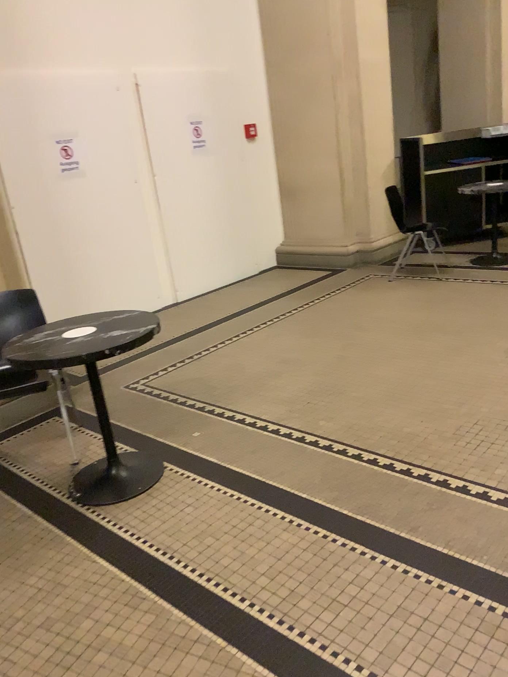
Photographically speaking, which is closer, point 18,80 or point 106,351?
point 106,351

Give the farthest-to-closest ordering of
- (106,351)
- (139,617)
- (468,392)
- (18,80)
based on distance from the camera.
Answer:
(18,80) → (468,392) → (106,351) → (139,617)

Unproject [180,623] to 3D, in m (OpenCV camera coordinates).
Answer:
(-0.23, 0.88, 1.81)

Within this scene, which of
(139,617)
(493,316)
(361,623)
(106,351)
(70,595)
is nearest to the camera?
(361,623)

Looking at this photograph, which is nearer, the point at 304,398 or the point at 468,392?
the point at 468,392

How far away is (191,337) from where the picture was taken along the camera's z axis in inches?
178

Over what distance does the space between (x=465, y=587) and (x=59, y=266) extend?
398 centimetres

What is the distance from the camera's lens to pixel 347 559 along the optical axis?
198 centimetres

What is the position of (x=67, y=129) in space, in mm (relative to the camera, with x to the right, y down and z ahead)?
(-1515, -1703, 4739)

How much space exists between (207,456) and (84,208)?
2.95 metres

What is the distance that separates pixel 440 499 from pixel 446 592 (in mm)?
484

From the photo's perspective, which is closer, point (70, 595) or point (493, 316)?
point (70, 595)

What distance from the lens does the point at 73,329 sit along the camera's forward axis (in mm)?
2581

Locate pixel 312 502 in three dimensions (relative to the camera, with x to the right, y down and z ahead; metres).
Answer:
(0.23, 0.65, 2.32)

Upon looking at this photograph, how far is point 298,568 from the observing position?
197cm

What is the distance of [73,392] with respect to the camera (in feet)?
11.8

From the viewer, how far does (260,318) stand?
479 centimetres

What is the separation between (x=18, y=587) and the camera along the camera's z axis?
207 centimetres

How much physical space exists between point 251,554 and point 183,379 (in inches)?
71.2

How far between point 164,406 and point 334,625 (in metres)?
1.90

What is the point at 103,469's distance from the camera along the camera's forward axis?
277cm

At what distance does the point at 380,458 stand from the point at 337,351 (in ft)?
4.49

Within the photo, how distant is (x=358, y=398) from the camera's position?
3.16 m
